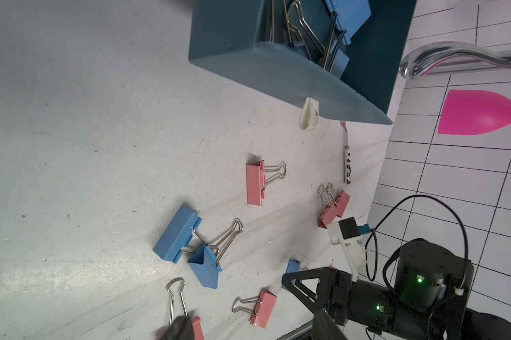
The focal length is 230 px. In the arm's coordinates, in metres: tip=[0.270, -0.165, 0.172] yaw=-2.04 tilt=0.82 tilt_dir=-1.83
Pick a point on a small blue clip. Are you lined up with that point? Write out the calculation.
Small blue clip: pixel (176, 237)
Going straight down, the gripper lands at: (114, 215)
Error right in the picture ≈ 0.047 m
Error up in the picture ≈ -0.032 m
Picture right, in the arm's axes = (cos(yaw), sin(yaw)) = (cos(-2.04), sin(-2.04)) = (-0.452, -0.892)
Picture up, in the arm's axes = (-sin(yaw), cos(yaw)) = (0.892, -0.452)
Move = error right × picture right + error up × picture up = 0.047 × (-0.452, -0.892) + (-0.032) × (0.892, -0.452) = (-0.050, -0.027) m
New position = tip + move = (0.270, -0.165) + (-0.050, -0.027) = (0.220, -0.192) m
Distance to move = √((-0.050)² + (-0.027)²) = 0.057 m
Lined up (within 0.02 m)? 0.057 ≥ 0.02, so no
